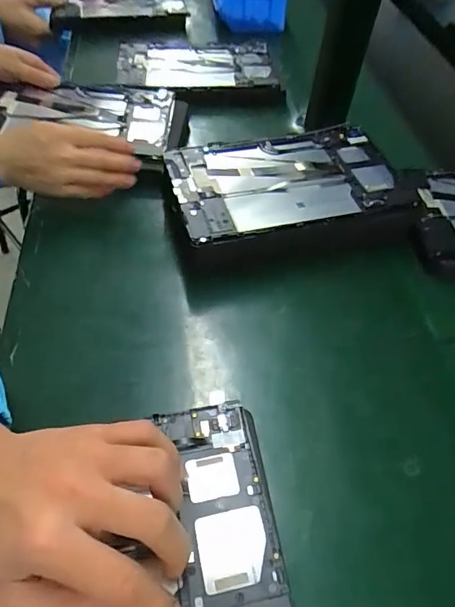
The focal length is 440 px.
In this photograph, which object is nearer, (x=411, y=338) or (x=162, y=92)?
(x=411, y=338)

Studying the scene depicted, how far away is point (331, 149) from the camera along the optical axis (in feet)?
1.662

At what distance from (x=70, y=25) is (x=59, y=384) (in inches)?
30.18

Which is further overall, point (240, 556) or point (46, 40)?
point (46, 40)

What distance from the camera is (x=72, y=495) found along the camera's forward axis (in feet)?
0.744

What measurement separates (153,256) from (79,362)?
14.0cm

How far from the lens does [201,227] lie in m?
0.408

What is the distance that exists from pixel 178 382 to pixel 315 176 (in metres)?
0.265

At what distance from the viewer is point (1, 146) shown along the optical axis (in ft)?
1.476

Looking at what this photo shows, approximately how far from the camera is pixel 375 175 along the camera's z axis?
0.474 m

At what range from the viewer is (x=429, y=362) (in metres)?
0.399

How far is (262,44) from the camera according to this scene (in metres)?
0.728

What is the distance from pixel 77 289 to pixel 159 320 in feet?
0.296

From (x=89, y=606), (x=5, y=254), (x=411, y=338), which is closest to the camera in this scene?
(x=89, y=606)

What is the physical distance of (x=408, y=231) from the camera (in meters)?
0.437

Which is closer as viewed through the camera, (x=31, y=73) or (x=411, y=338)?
(x=411, y=338)

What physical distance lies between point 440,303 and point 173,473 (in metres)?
0.309

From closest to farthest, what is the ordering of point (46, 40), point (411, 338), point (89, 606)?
point (89, 606) < point (411, 338) < point (46, 40)

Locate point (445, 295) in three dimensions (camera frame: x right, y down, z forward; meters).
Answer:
(0.213, -0.008, 0.433)

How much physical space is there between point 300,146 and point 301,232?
145 mm

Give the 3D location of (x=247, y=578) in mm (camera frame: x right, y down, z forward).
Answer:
(12, 164, 265)

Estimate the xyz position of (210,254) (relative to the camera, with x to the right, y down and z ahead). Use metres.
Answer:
(-0.016, -0.046, 0.413)

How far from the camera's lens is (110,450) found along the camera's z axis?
0.249m
